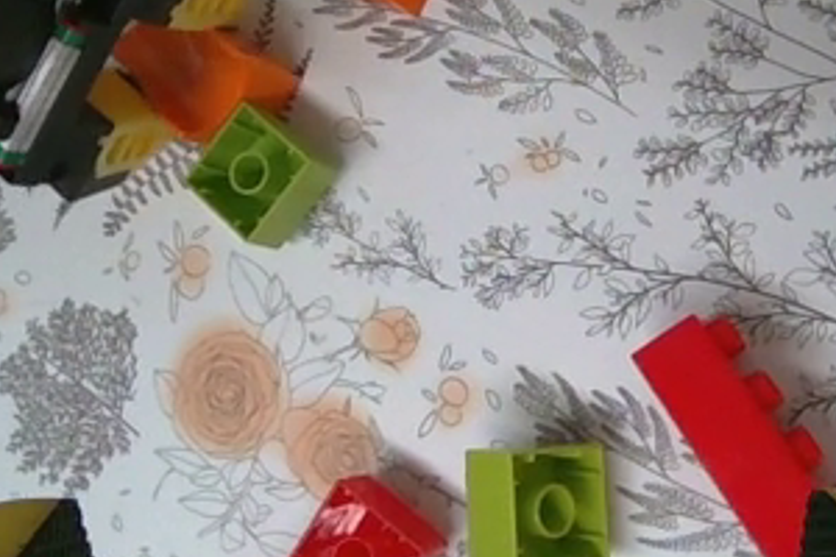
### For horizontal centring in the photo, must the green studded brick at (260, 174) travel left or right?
right

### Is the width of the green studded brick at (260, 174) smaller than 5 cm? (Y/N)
Y

